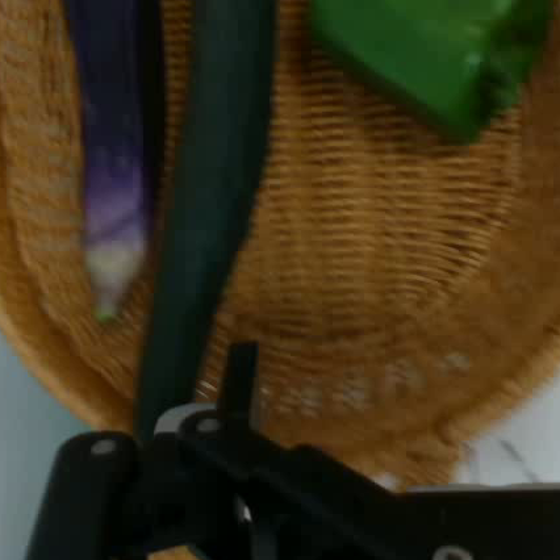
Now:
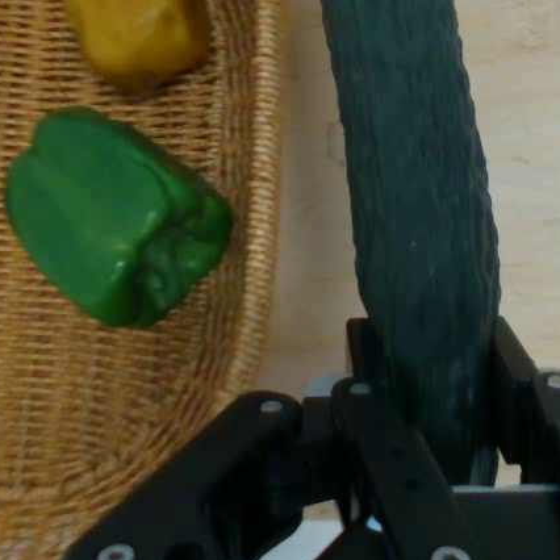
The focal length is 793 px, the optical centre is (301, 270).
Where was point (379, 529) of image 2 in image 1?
on the gripper
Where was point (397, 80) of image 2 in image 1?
out of view
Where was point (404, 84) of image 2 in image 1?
out of view
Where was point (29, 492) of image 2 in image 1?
[350, 339]
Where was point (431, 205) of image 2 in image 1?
out of view
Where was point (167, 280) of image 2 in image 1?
[505, 79]
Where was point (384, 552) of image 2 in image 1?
on the gripper
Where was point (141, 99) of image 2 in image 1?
out of view
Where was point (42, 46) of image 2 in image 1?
out of view
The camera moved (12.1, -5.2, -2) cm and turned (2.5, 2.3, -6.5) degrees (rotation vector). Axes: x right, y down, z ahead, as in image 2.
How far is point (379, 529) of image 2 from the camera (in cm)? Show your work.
Same point in image 1: it moves with the camera, so can't triangulate
Depth: about 10.9 cm
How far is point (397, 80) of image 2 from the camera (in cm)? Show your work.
Same point in image 1: out of view, so can't triangulate
Depth: about 16.6 cm
